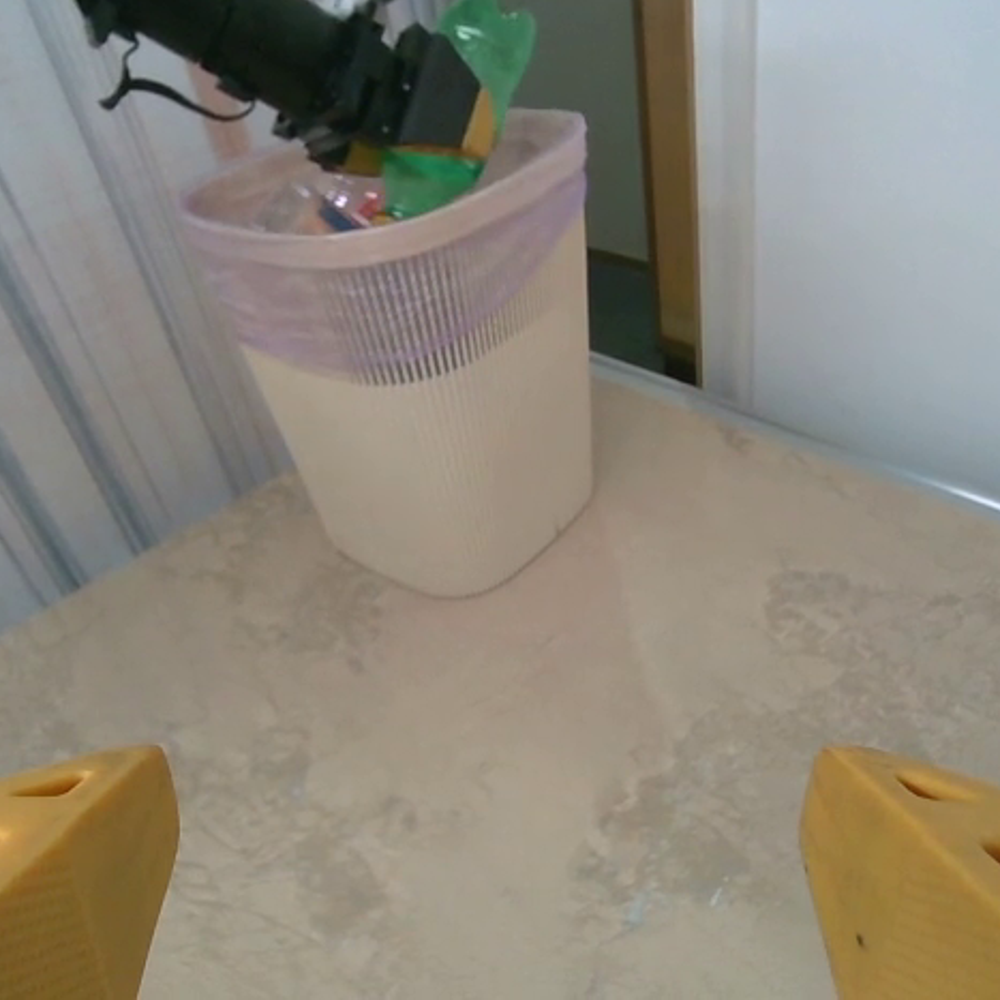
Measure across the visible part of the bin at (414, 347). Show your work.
True span ≈ 23.9 cm
Edges: (262, 389), (588, 338)
Span in the image = √((588 - 262)² + (389 - 338)²) = 330 px
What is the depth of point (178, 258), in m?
0.773
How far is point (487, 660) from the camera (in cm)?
59.8
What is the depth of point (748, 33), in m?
0.693
